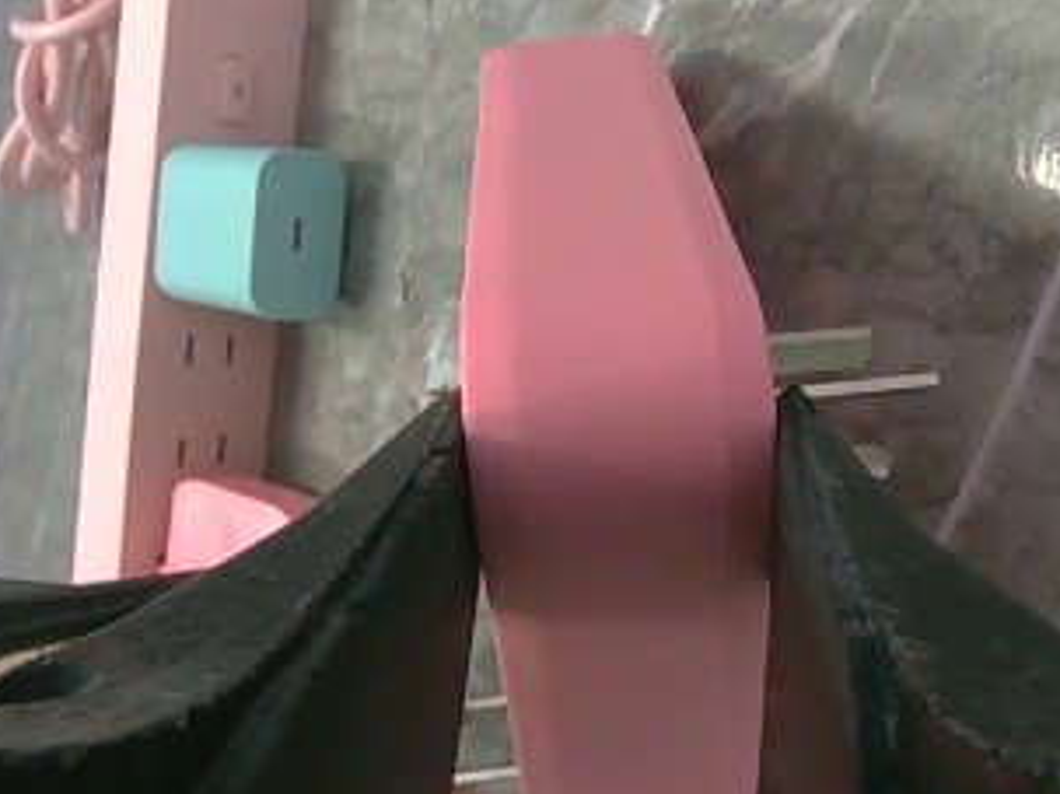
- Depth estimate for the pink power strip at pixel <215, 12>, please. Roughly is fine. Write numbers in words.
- Fourteen inches
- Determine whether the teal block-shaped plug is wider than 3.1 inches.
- No
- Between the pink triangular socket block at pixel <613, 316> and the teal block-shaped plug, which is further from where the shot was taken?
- The teal block-shaped plug
